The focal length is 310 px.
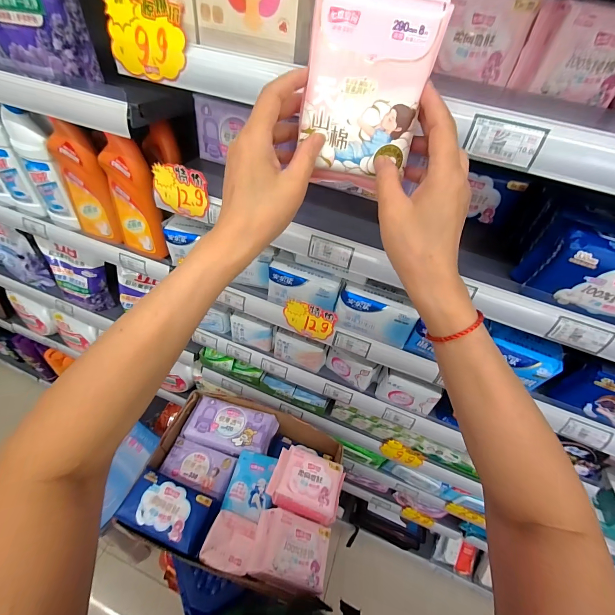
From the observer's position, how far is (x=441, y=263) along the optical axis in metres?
0.222

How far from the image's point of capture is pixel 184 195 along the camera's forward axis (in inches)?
18.95

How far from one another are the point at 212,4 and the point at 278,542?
69.9cm

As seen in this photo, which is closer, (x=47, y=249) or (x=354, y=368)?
(x=354, y=368)

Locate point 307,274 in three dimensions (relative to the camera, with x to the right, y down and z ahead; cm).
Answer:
(0.0, -5.5, 51.6)

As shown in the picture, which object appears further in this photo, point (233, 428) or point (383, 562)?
point (383, 562)

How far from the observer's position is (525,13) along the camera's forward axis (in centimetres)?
33.2

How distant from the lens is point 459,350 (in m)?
0.235

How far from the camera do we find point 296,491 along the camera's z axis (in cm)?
53.1

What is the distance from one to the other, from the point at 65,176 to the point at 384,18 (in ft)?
2.040

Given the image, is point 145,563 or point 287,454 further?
point 145,563

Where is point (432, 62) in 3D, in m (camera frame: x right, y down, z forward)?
(0.092, -0.182, 0.230)

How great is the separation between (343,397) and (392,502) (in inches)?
25.89

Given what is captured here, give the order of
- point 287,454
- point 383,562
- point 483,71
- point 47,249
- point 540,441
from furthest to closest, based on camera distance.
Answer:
point 383,562, point 47,249, point 287,454, point 483,71, point 540,441

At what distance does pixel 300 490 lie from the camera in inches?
20.94

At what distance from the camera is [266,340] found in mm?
687

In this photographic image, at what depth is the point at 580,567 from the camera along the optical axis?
21.6 cm

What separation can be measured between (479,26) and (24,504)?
593mm

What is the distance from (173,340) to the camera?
0.240 meters

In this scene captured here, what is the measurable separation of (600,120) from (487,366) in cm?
36.5

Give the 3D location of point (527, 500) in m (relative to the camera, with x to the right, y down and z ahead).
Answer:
(0.168, 0.147, 0.237)

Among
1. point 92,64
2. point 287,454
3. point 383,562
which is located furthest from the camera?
point 383,562
